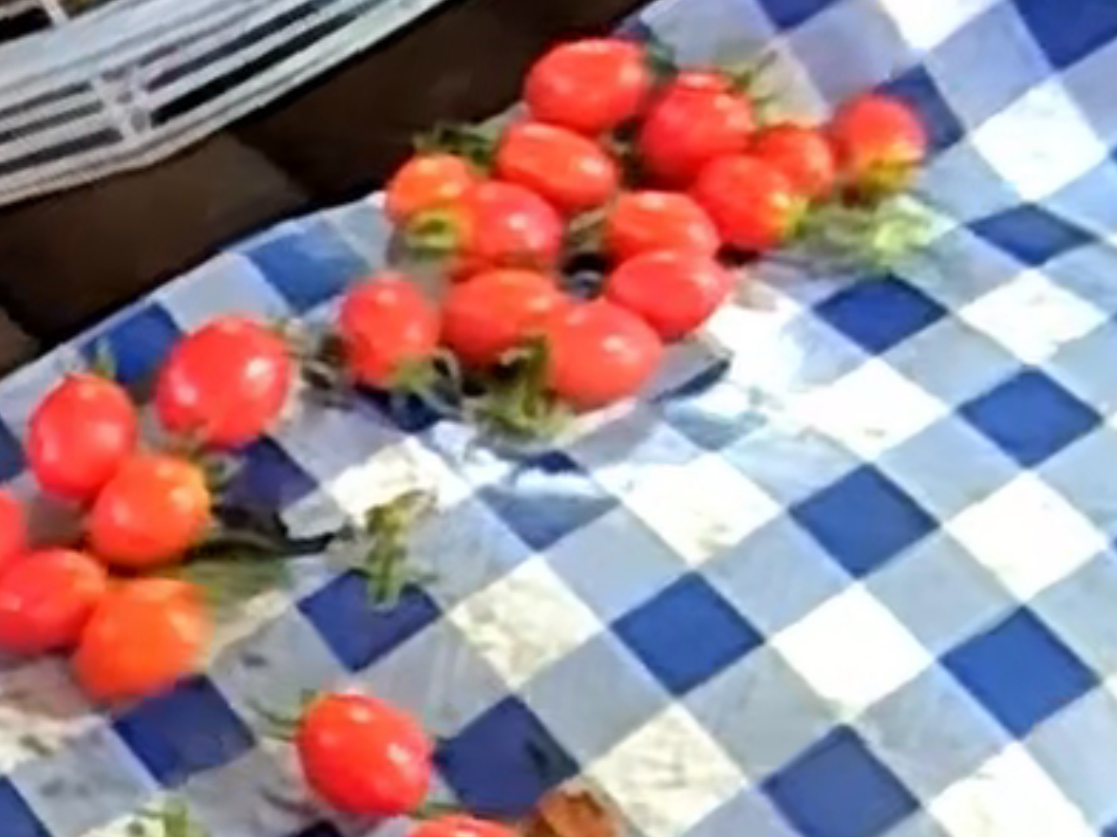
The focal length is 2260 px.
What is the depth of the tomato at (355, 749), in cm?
46.5
